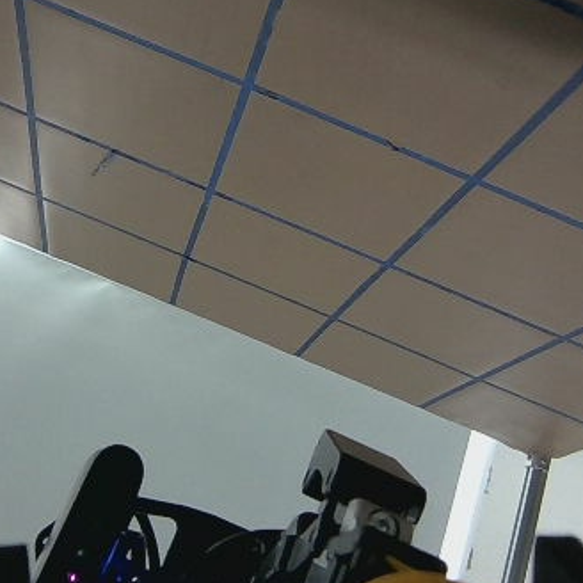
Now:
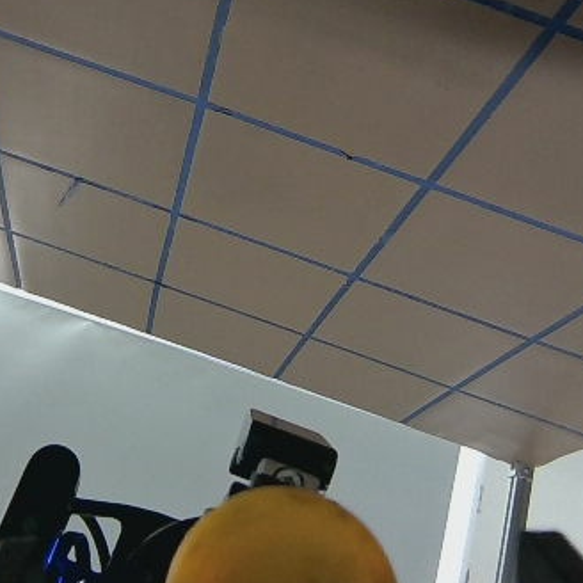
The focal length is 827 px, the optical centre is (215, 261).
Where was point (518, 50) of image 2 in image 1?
out of view
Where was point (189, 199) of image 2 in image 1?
[225, 178]
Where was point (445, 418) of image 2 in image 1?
[465, 406]
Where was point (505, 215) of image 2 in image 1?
[551, 216]
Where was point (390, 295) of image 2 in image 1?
[422, 285]
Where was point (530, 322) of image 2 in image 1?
[563, 321]
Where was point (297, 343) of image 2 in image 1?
[322, 324]
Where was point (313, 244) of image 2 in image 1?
[349, 230]
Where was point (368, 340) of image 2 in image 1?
[396, 326]
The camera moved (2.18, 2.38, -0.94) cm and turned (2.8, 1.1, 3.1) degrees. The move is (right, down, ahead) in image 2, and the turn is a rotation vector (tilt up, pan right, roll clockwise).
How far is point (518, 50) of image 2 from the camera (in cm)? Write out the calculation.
Match in image 1: out of view, so can't triangulate
Depth ≈ 63.3 cm
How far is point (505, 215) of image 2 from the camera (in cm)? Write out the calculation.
Match in image 1: (551, 216)
Lens distortion: small
With the camera's turn undone = (551, 216) rotated by (-2.8, -1.1, -3.1) degrees = (530, 239)
Parallax in x = 530 − 505 = 25 px
Pixels from centre = 530 − 215 = 315 px
Depth = (focal length × move right − pixels from centre × move ahead) / parallax = (827 × 2.18 − 315 × (-0.94)) / 25 = (1802.86 − (-296.1)) / 25 = 2098.96 / 25 = 84.0 cm
